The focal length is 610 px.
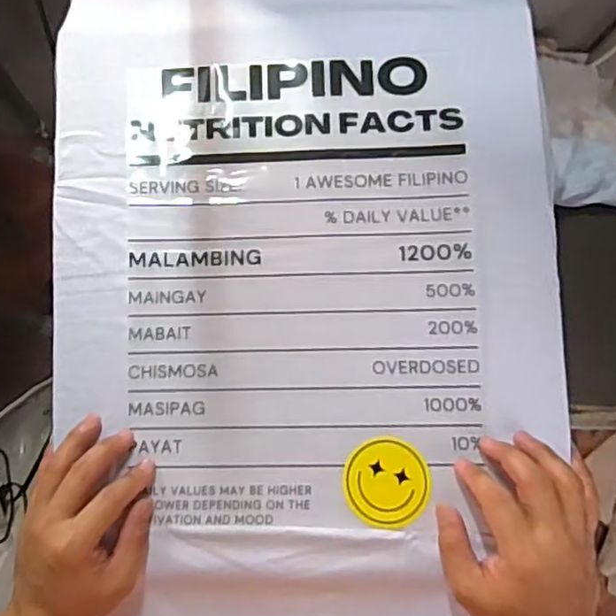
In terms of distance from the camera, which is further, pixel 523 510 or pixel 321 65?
pixel 321 65

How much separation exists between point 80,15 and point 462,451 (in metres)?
0.490

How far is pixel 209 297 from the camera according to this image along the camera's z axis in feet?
1.623

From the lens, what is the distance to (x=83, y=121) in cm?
50.9

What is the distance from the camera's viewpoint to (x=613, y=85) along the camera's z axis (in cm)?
121.5

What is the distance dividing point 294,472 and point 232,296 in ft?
0.481

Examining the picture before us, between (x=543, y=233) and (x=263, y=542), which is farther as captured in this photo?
(x=543, y=233)

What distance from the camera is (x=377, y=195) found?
1.706 feet

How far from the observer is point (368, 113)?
53.1cm

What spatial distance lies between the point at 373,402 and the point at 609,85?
99.1 centimetres

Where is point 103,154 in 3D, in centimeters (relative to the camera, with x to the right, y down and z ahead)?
(-17.7, -13.0, 50.5)

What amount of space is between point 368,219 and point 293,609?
0.312 meters

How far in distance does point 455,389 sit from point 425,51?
0.939 feet

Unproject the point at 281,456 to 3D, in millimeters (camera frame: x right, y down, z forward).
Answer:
(-24, 116, 480)

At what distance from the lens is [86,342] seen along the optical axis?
474 mm

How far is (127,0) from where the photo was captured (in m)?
0.541

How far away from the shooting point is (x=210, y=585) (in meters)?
0.467

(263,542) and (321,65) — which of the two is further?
(321,65)

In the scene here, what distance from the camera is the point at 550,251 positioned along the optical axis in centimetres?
53.3

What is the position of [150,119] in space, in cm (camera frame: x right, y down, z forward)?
(-13.7, -16.0, 51.4)

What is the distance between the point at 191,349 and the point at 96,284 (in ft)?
0.313
